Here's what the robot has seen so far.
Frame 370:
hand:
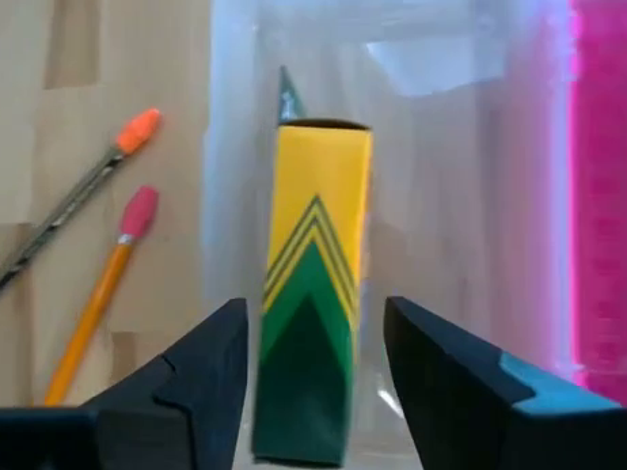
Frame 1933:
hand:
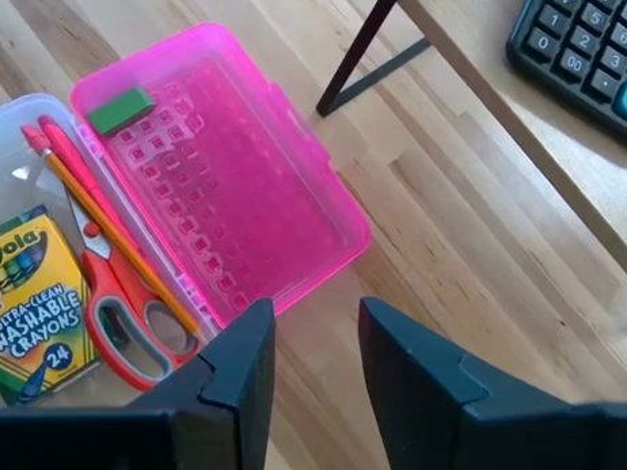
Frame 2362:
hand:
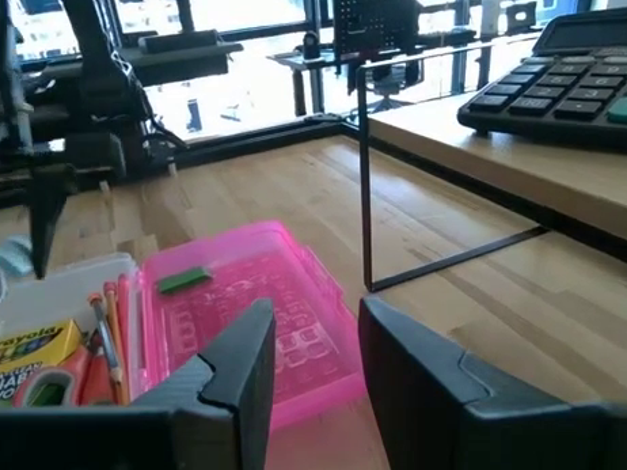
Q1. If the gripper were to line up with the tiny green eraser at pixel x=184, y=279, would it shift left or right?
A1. Left.

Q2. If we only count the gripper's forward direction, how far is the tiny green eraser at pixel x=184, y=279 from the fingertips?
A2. 0.268 m.

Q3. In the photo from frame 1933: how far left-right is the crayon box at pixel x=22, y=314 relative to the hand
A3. 0.167 m to the left.

